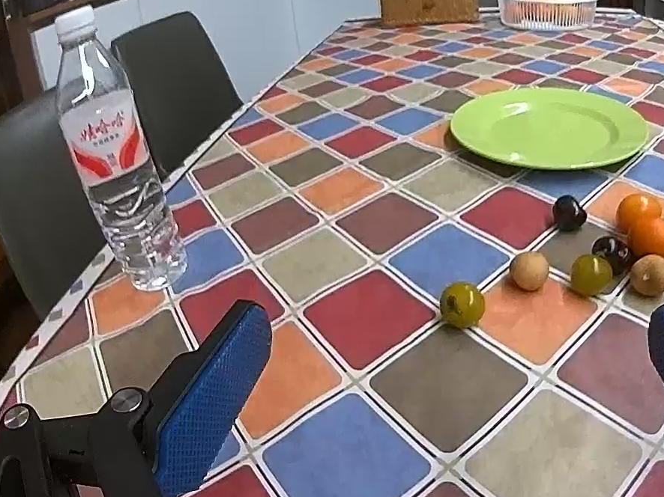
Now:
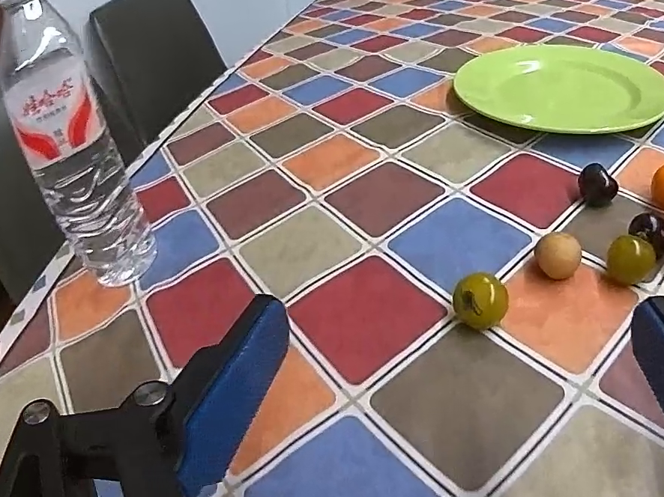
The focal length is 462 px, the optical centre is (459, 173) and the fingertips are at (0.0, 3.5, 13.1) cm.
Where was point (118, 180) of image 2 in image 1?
[159, 198]
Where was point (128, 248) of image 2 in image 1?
[163, 259]
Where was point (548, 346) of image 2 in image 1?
[517, 342]
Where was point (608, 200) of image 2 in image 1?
[578, 226]
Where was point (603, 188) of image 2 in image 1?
[574, 216]
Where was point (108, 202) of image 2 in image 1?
[150, 217]
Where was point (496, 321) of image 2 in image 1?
[474, 321]
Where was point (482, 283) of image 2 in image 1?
[463, 290]
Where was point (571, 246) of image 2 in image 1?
[539, 263]
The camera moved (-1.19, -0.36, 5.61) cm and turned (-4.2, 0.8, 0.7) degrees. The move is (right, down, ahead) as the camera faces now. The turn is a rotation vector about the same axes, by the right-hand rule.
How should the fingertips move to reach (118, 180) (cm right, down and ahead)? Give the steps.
Same point in image 1: (159, 198)
Lens distortion: too large to triangulate
Depth: about 24.0 cm
Right of the camera: about -22.1 cm
Down from the camera: about 0.4 cm
Offset = (right, down, depth) - fingertips = (-22.1, 0.4, 24.0) - (0.0, 3.5, 13.1) = (-22.1, -3.1, 10.9) cm
Is that point where the fingertips would close? no
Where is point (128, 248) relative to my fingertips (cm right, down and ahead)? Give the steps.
Same point in image 1: (163, 259)
Lens distortion: too large to triangulate
Depth: about 24.9 cm
Right of the camera: about -22.3 cm
Down from the camera: about 5.1 cm
Offset = (right, down, depth) - fingertips = (-22.3, 5.1, 24.9) - (0.0, 3.5, 13.1) = (-22.3, 1.6, 11.8) cm
Is that point where the fingertips would close? no
